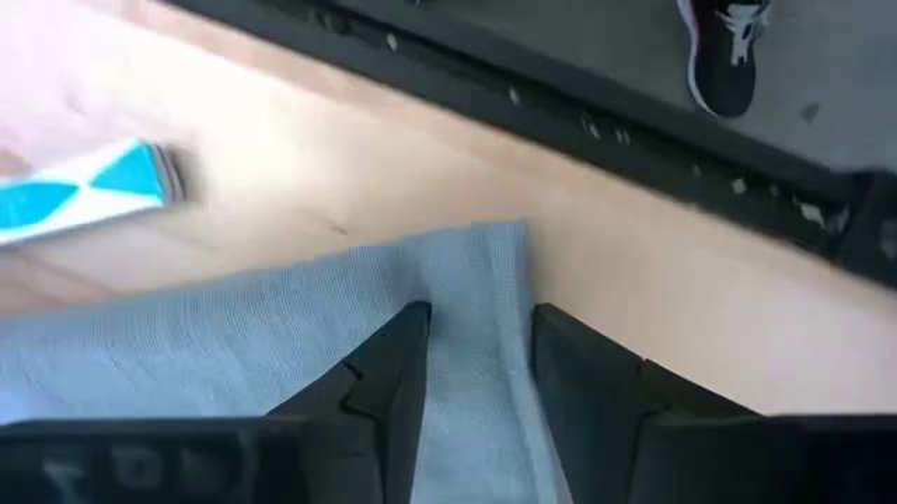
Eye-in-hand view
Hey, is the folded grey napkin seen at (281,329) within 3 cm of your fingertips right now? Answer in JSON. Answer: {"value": false}
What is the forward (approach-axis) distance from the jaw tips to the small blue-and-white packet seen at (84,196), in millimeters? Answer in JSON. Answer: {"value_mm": 9}
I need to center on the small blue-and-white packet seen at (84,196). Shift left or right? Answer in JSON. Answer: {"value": "left"}
